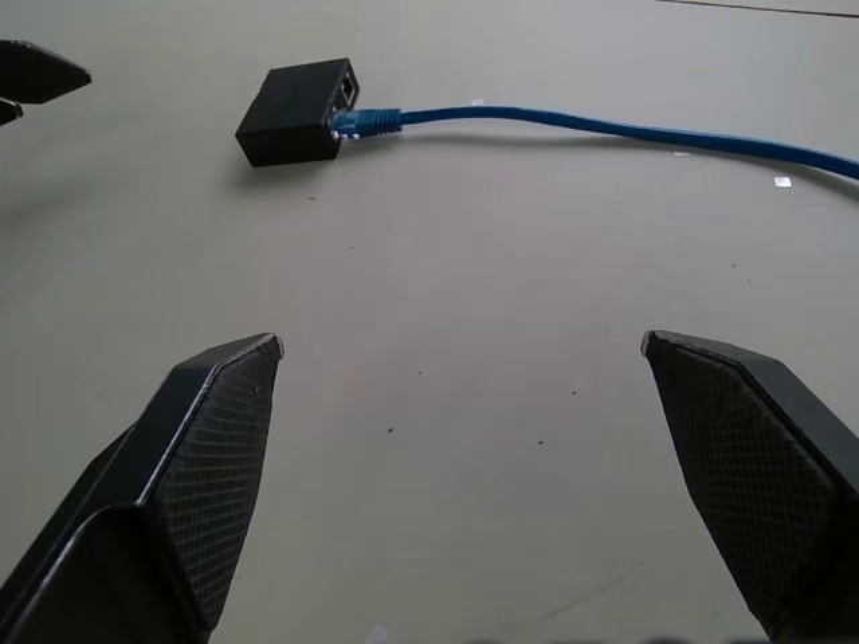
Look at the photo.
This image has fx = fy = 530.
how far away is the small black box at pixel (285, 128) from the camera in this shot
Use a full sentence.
The small black box at pixel (285, 128) is at a depth of 24 cm.

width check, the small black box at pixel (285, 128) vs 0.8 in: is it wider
Yes.

